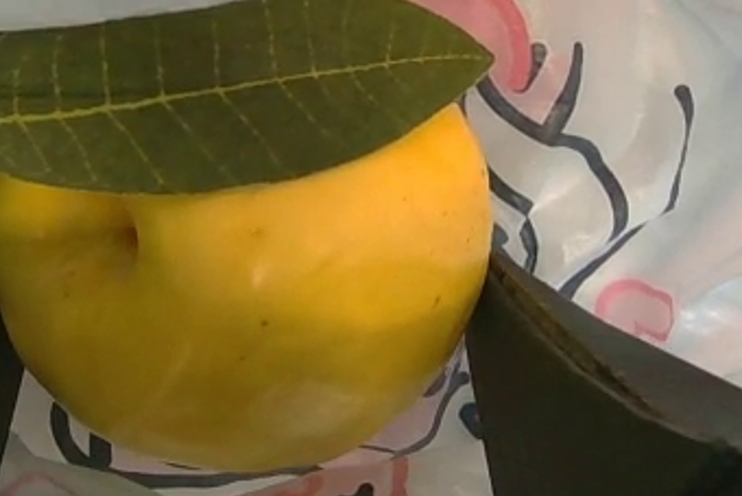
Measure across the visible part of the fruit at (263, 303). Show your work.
True span ≈ 6.6 cm
Edge pixels: (13, 343), (485, 269)
Span in the image = √((485 - 13)² + (343 - 269)²) = 478 px
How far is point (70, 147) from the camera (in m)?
0.098
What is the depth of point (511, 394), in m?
0.116
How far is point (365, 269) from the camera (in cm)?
10.6
